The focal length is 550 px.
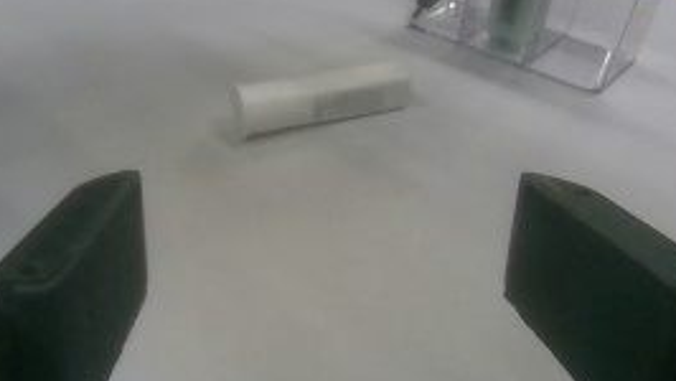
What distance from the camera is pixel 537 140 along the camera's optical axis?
0.907 ft

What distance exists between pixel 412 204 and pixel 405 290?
46mm

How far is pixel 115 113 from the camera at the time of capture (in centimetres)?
28.1

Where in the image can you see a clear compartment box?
[616,3]

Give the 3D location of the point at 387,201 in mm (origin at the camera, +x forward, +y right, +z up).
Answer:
(240, 20, -5)

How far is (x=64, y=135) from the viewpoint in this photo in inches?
10.40

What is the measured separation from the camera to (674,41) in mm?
361

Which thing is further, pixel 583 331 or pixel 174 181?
pixel 174 181

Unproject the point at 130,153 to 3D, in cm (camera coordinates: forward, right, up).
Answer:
(25.6, -10.0, 1.8)

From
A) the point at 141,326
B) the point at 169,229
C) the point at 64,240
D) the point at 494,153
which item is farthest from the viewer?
the point at 494,153

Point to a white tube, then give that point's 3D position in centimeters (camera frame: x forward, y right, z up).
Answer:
(321, 100), at (26.7, -0.9, 4.4)

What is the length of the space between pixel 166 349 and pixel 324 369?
5.2cm

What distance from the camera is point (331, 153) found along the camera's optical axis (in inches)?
10.35

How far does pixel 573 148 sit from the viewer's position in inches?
10.75

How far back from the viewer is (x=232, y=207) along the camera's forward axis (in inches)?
9.14

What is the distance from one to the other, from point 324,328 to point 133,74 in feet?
0.658

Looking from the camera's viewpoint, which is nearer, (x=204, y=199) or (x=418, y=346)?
(x=418, y=346)

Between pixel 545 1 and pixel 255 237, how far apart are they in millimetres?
200

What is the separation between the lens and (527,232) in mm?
98
